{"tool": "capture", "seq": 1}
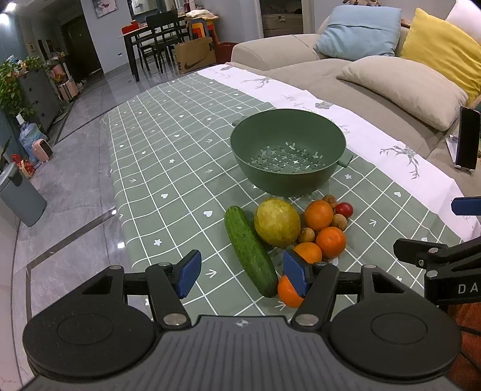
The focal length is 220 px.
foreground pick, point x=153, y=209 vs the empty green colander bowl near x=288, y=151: point x=153, y=209
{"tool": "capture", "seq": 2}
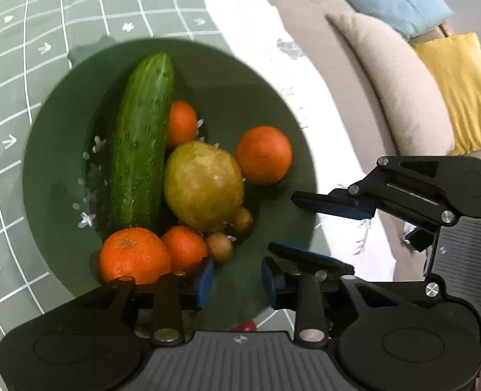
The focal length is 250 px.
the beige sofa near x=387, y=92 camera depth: 41.8 centimetres
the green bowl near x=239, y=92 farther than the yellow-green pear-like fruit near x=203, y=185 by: 3.0 centimetres
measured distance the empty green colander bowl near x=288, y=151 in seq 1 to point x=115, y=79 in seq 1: 409.7 centimetres
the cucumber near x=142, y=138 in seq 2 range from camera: 14.5 centimetres
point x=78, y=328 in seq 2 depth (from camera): 5.2 centimetres
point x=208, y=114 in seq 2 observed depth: 21.7 centimetres
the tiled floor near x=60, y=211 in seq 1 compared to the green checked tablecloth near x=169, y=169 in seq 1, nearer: the green checked tablecloth
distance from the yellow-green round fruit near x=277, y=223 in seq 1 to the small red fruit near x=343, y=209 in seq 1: 12.0 centimetres
